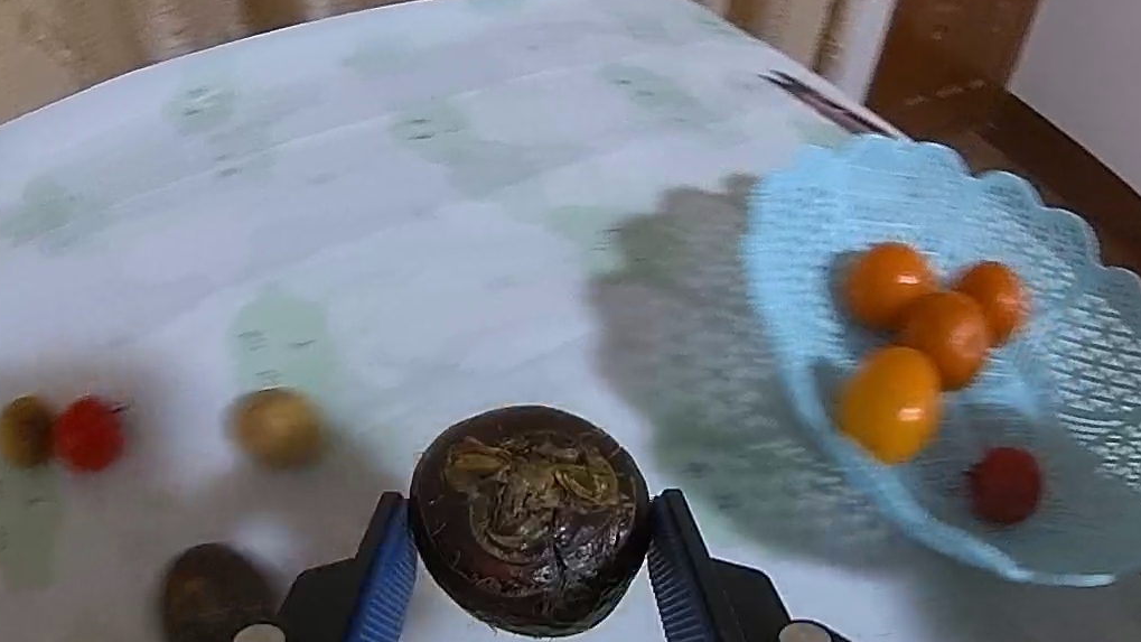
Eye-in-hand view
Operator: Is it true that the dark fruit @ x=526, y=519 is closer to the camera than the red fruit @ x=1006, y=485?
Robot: yes
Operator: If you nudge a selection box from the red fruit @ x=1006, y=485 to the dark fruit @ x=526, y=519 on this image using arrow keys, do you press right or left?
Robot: left
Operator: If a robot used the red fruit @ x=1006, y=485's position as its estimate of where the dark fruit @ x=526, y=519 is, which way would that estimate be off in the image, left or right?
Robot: right
